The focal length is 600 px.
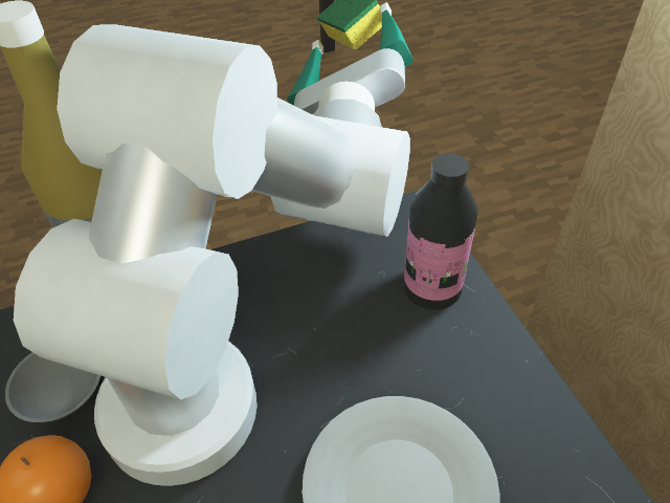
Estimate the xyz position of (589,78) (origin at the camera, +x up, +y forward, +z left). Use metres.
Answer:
(0.687, 2.378, -1.011)

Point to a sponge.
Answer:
(352, 21)

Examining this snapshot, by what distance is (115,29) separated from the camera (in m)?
0.384

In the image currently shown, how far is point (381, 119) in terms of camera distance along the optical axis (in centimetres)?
222.6

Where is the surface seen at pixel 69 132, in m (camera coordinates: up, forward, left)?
(0.075, 0.381, 0.169)

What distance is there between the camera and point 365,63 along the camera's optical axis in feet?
2.102

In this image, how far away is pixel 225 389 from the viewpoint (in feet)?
1.629

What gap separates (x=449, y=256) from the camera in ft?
1.743

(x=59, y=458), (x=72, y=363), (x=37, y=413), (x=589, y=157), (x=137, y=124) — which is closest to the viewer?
(x=137, y=124)

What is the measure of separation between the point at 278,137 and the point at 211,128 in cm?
9.4

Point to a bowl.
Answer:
[47,389]

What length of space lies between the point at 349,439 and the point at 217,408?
110mm

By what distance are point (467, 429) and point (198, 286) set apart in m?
0.254

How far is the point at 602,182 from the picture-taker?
0.789 metres

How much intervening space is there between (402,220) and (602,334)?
16.18 inches

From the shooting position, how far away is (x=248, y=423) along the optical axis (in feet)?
1.620

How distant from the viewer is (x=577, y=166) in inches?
79.55

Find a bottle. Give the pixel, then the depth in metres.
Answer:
[440, 235], 0.512 metres

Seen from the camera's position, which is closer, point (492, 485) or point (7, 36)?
point (7, 36)

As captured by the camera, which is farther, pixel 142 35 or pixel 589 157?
pixel 589 157
